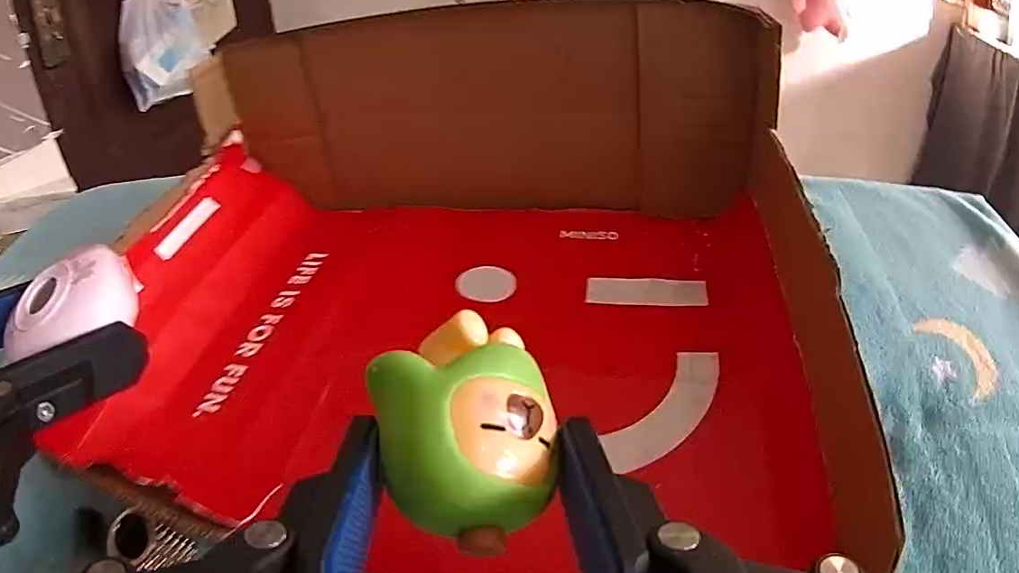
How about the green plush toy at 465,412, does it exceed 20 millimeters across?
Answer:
yes
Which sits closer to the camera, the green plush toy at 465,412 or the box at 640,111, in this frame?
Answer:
the green plush toy
